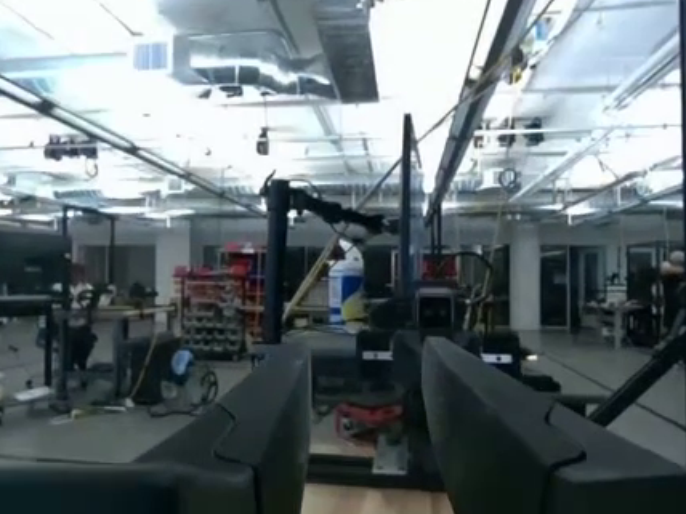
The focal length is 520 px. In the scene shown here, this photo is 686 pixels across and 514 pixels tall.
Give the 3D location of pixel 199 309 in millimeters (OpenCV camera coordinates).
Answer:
(-1092, 402, 3887)

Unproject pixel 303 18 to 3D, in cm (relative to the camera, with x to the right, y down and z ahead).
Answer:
(-23.8, -142.1, 310.6)

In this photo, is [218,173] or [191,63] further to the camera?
[218,173]

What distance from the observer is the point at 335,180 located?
4.710 m

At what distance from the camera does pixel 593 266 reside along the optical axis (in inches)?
174.27

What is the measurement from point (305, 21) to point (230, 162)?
166.5 centimetres

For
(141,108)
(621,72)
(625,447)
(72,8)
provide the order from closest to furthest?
1. (625,447)
2. (72,8)
3. (621,72)
4. (141,108)

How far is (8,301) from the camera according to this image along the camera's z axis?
3232 mm

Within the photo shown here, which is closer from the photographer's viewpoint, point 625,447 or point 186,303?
point 625,447

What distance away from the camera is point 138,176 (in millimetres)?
4388

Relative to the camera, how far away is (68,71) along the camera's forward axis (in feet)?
11.115

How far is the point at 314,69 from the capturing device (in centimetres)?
354.9

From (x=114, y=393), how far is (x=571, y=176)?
3.911m

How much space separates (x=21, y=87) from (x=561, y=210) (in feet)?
13.856

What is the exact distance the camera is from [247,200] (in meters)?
4.508

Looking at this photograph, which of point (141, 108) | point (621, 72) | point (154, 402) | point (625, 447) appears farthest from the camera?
point (141, 108)

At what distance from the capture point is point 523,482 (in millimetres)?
64

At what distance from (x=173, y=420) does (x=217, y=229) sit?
1937 millimetres

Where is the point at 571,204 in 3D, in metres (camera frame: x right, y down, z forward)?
(1.902, -0.440, 4.415)

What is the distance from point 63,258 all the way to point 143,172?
117.2 centimetres

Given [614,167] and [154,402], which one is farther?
[614,167]

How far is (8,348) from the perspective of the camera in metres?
3.695

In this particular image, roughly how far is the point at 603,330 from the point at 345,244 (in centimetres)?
366.5
